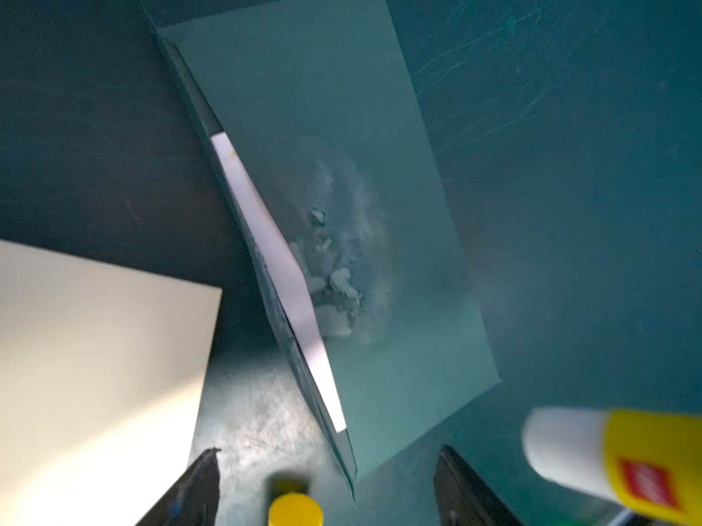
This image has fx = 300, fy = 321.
How should I move — left/right, up/down — so the gripper aims at the yellow cap? Reply in plain English.

Move 1.8 cm to the left and 7.7 cm down.

how far to the yellow glue stick at (654, 457) from the fingertips
Reply in plain English.

That's about 9.3 cm.

The yellow cap: how far in front of the fingers, along the direction the hand points? Reply in plain English.

Still 2.2 cm.

